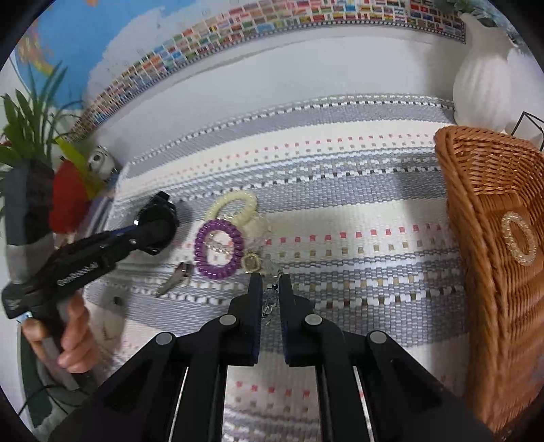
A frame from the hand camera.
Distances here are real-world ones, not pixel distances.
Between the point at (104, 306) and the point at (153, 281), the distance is 0.11 metres.
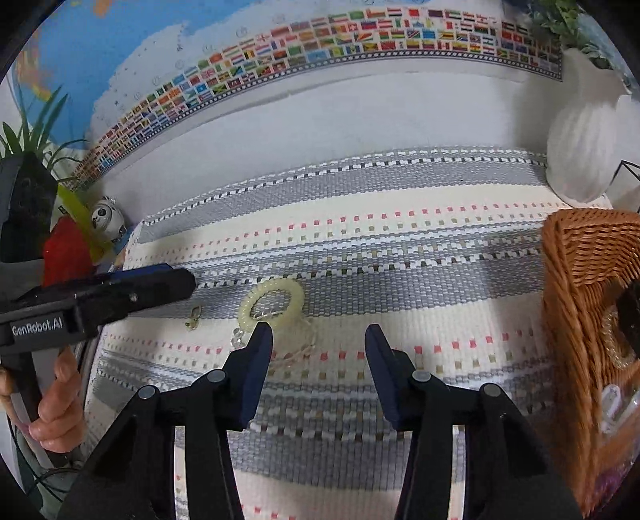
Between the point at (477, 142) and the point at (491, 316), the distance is 0.22 metres.
